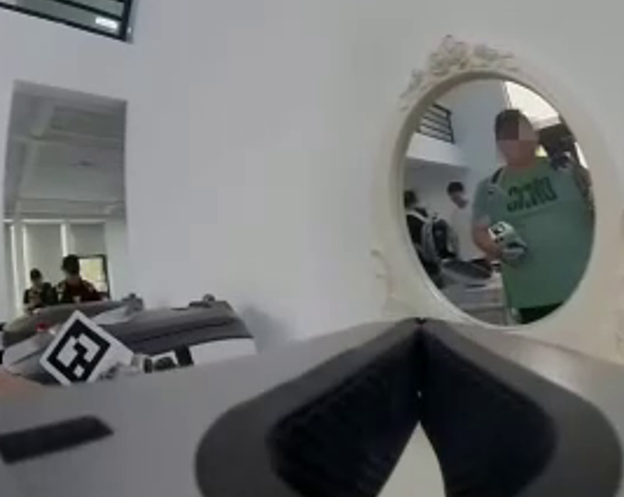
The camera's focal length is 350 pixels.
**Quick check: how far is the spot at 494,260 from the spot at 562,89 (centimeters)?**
about 39.9 cm

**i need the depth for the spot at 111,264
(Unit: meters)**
about 6.891 m

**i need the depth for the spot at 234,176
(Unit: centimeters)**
about 133.2 cm

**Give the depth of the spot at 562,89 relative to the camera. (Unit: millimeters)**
about 517 mm

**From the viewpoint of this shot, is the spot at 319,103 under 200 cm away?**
yes

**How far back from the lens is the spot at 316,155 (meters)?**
about 1.011 m

